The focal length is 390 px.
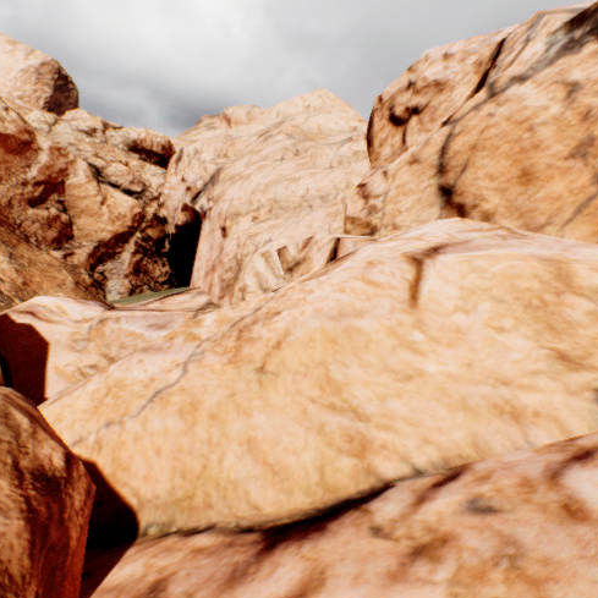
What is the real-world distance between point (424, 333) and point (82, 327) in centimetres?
1075

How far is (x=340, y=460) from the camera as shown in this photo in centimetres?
507

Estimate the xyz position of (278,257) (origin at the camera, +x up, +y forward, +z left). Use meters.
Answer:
(1.33, 12.15, 0.64)

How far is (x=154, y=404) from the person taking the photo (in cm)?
675

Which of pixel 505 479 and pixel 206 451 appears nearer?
pixel 505 479

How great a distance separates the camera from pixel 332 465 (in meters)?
5.07

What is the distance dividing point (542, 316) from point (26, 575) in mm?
6427

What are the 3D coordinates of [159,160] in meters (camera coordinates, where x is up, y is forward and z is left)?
(9.30, 25.70, 9.32)

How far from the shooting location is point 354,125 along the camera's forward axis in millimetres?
18540

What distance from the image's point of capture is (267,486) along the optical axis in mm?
5226

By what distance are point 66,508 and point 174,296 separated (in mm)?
12205

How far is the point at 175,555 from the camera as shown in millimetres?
4445

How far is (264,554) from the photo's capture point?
151 inches

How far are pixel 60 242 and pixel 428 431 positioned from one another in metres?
20.2

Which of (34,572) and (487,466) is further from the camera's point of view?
(487,466)

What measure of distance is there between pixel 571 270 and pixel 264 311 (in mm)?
5270

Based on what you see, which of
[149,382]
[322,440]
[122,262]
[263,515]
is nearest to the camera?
[263,515]

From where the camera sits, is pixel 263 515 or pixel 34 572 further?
pixel 263 515

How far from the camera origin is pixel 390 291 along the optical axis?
6.65 meters

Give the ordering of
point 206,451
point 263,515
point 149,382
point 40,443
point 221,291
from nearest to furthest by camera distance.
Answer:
point 40,443, point 263,515, point 206,451, point 149,382, point 221,291

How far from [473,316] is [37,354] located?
1069cm

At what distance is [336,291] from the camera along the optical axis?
7044 mm

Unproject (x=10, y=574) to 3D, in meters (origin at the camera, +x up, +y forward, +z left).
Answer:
(-2.02, 3.06, 2.13)
